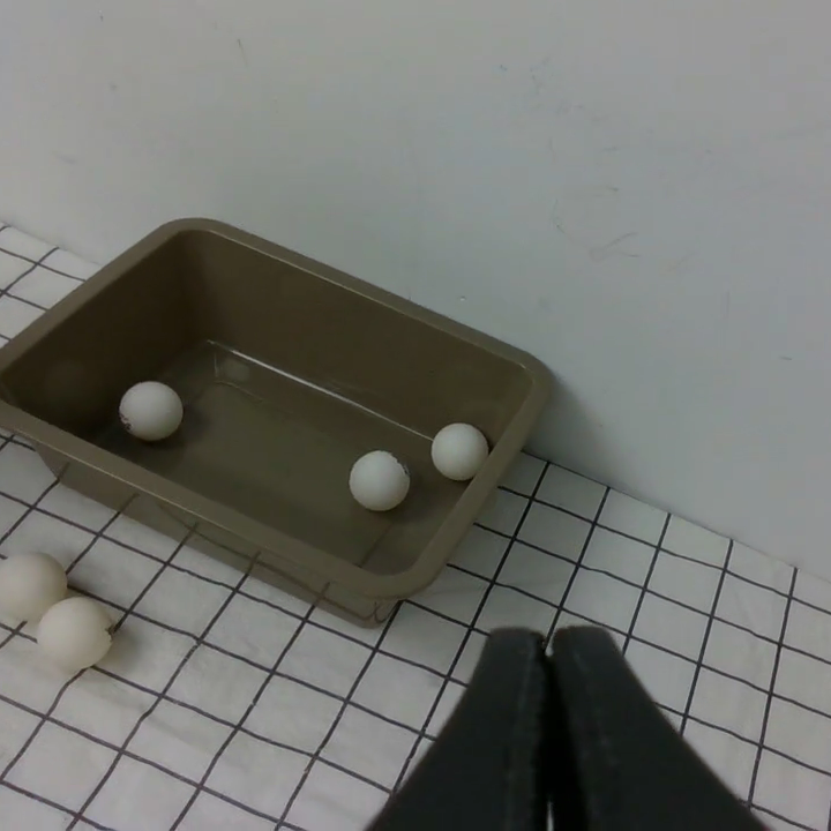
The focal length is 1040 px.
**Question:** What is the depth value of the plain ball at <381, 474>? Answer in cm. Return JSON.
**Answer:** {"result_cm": 69.6}

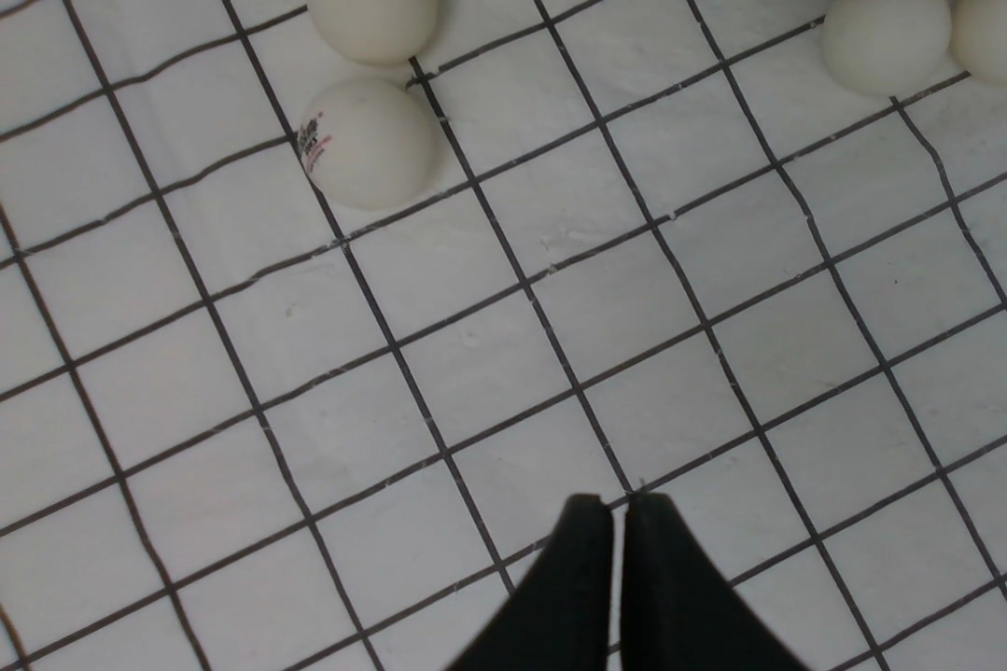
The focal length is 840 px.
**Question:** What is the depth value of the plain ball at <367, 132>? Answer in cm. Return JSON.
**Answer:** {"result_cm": 24.6}

